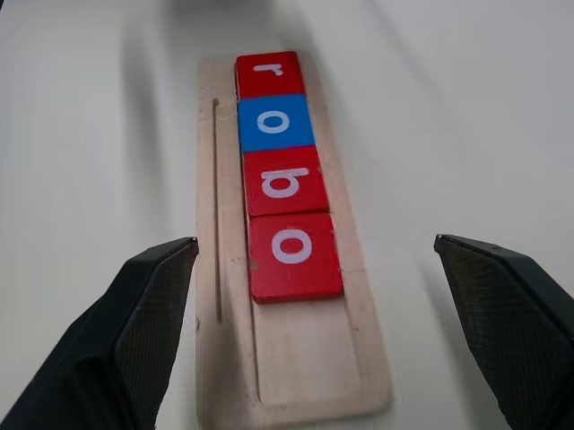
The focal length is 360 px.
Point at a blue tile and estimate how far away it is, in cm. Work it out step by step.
Position in the image: (273, 123)
Endpoints: (238, 126), (310, 119)
Size in the image = √((310 − 238)² + (126 − 119)²) = 72 px
True size ≈ 3.2 cm
Depth = focal length × true size / size in the image = 360 × 3.2 / 72 = 16.0 cm
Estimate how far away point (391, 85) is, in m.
0.182
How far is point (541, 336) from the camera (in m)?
0.062
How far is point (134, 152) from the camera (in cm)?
16.2
